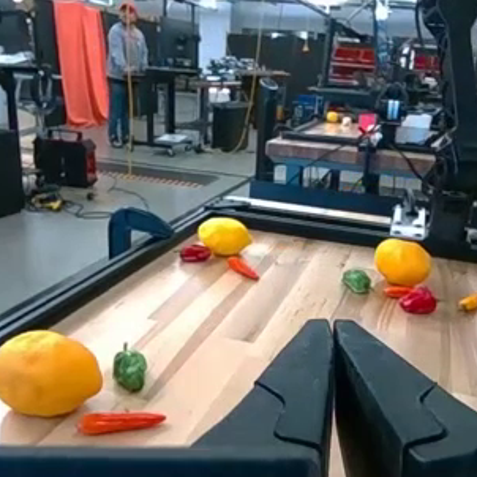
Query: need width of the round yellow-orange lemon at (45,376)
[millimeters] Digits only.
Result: 65
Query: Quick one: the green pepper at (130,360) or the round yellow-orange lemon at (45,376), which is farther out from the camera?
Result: green pepper
